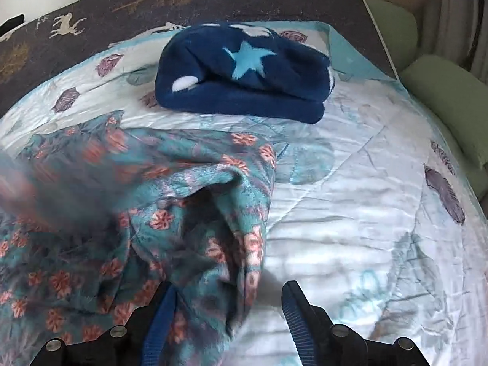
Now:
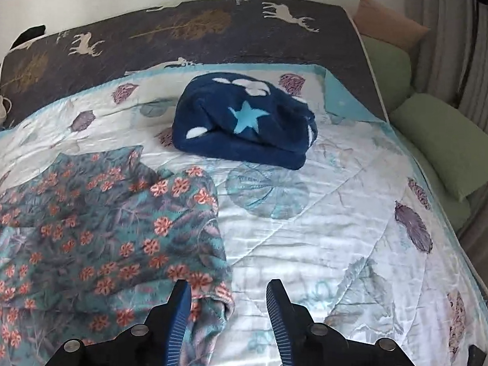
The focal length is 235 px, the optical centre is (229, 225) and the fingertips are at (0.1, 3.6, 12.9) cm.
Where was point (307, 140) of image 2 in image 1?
[327, 84]
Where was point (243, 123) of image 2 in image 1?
[243, 65]
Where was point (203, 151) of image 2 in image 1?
[195, 107]
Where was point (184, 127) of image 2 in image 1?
[168, 78]
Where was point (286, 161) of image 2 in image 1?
[301, 113]
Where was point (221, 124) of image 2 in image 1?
[215, 69]
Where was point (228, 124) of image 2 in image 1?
[224, 69]
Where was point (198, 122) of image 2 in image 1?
[186, 70]
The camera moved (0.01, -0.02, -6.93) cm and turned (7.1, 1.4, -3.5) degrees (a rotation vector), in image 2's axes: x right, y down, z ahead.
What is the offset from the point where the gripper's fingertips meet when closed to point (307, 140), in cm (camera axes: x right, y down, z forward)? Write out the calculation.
Match in image 1: (327, 84)
Lens distortion: too large to triangulate
Depth ≈ 27.7 cm
Right of the camera ≈ 10.2 cm
Down from the camera ≈ -11.0 cm
Offset = (right, down, depth) - fingertips = (10.2, -11.0, 27.7) - (0.1, 3.6, 12.9) = (10.1, -14.6, 14.8) cm
Between the fingers? no
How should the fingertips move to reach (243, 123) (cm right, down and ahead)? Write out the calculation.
Match in image 1: (243, 65)
Lens distortion: too large to triangulate
Depth ≈ 28.0 cm
Right of the camera ≈ 1.8 cm
Down from the camera ≈ -13.1 cm
Offset = (right, down, depth) - fingertips = (1.8, -13.1, 28.0) - (0.1, 3.6, 12.9) = (1.7, -16.7, 15.1) cm
Between the fingers? no
